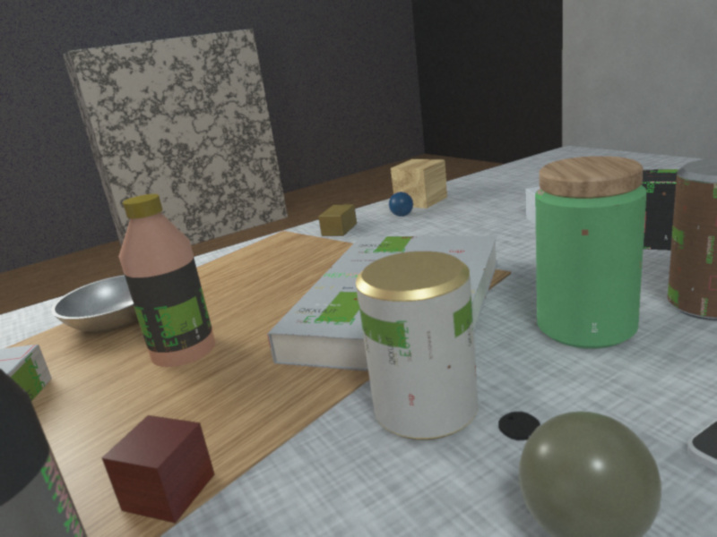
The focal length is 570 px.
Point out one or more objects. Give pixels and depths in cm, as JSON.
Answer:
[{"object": "ball", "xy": [401, 204], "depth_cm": 82.5}, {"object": "cube", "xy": [159, 467], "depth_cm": 32.5}, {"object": "bottle", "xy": [164, 285], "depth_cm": 48.6}]

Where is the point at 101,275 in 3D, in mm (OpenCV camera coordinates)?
(-1214, 32, 2699)

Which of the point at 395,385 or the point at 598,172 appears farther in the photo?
the point at 598,172

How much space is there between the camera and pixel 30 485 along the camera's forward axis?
214 mm

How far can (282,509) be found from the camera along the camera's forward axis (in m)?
0.340

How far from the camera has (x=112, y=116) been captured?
2.603 metres

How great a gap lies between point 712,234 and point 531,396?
195mm

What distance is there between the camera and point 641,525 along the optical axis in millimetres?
259

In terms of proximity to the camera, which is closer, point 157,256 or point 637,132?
point 157,256

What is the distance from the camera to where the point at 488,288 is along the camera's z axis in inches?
22.63

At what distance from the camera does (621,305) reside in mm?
436

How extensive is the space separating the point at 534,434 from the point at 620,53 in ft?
2.982

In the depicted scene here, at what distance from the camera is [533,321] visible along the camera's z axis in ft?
1.667

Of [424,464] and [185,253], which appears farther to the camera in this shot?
[185,253]

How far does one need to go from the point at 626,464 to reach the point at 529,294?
1.011ft

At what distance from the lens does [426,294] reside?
0.339 m

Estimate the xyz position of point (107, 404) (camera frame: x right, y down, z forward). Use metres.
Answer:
(-0.206, 0.112, 0.469)

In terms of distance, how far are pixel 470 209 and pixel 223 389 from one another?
0.495m
